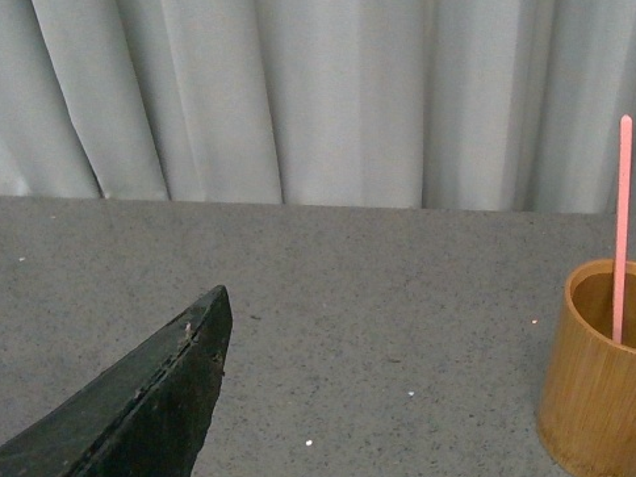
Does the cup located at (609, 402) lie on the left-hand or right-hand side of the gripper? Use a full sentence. For alignment with the cup located at (609, 402), the direction of travel is right.
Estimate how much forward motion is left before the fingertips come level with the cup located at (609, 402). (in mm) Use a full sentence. Looking down the gripper's axis, the fingertips are behind the cup located at (609, 402) by 124 millimetres.
